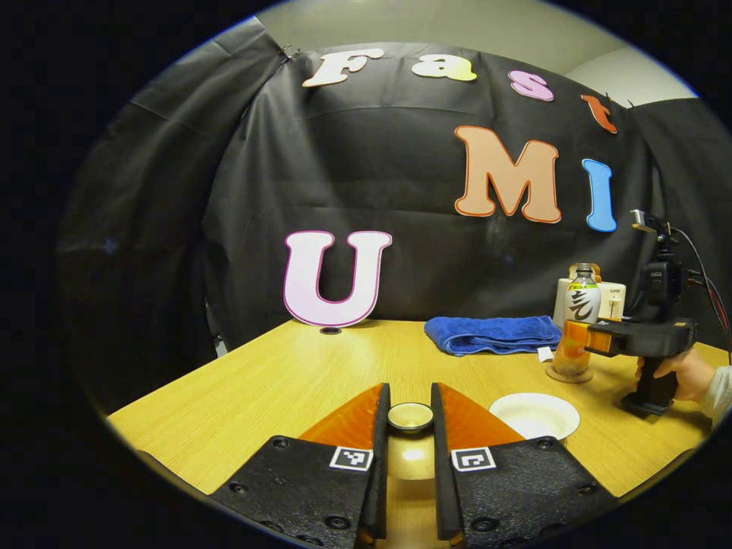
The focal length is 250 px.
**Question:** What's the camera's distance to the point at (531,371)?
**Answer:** 29.8 cm.

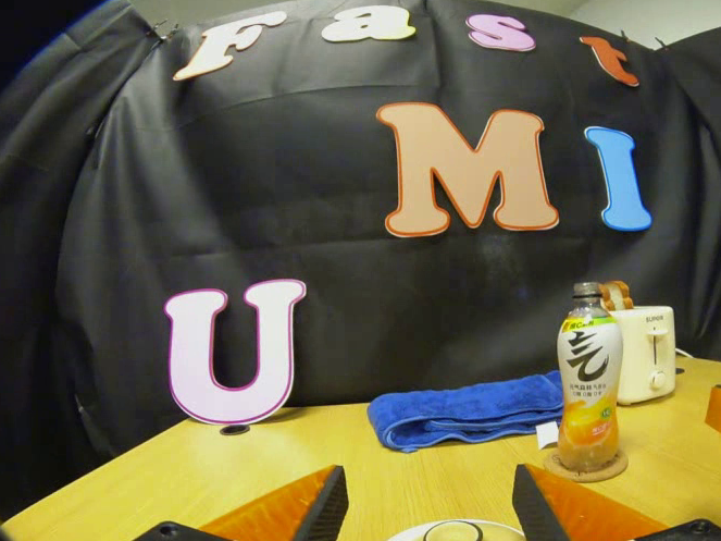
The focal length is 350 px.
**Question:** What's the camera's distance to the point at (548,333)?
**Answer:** 58.3 cm.

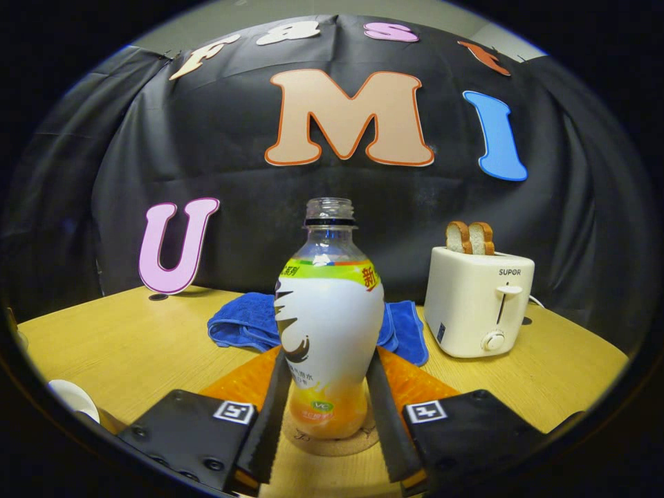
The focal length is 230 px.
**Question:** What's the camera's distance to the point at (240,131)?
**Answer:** 45.1 cm.

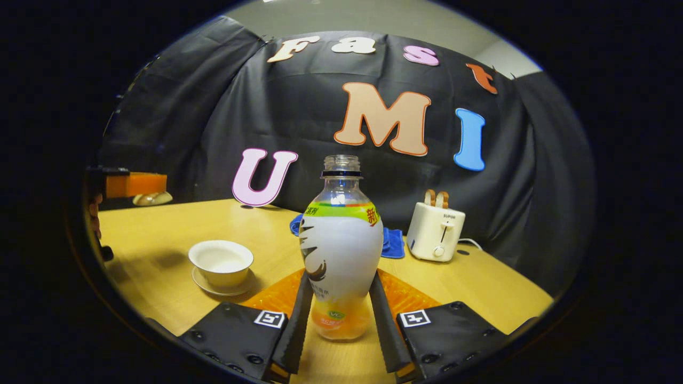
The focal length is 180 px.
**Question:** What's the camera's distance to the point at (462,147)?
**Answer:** 54.5 cm.

